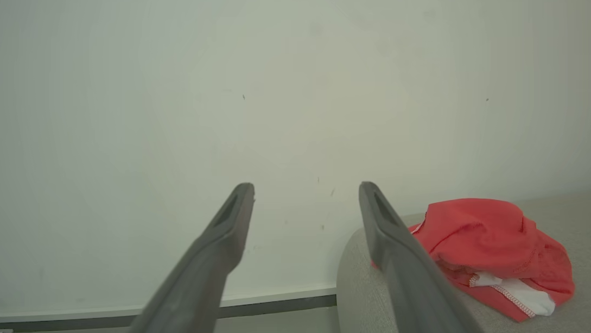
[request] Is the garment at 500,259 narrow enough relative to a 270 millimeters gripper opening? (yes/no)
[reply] Yes
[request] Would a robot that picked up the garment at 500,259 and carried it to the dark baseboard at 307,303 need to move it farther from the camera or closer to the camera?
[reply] farther
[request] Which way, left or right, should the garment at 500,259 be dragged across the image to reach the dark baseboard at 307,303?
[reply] left
